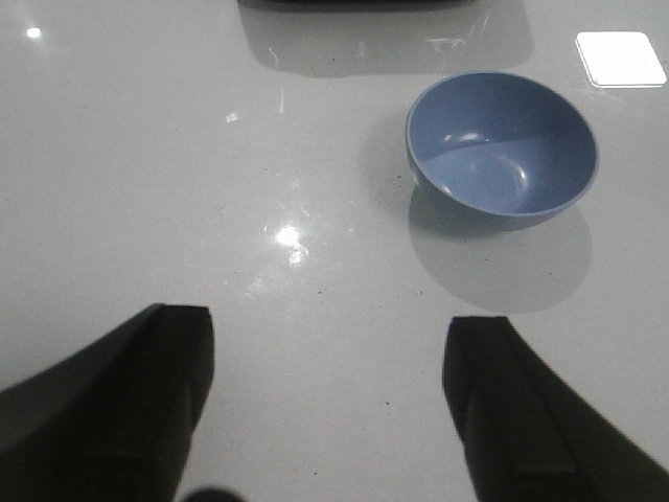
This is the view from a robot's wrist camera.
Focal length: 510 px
**Question:** Distance of the surface at (252, 169) from camera < 100 centimetres?
A. No
B. Yes
**Answer:** B

**Question:** From the camera's viewpoint, is the surface at (94, 301) closer in than the surface at (554, 398)?
A. No
B. Yes
**Answer:** A

**Question:** distance from camera to the surface at (122, 450)?
A. 4.5 centimetres
B. 7.4 centimetres
**Answer:** B

**Question:** What's the distance between the surface at (122, 450) and the surface at (67, 72)?
A. 151.3 centimetres
B. 49.0 centimetres
C. 86.1 centimetres
**Answer:** B

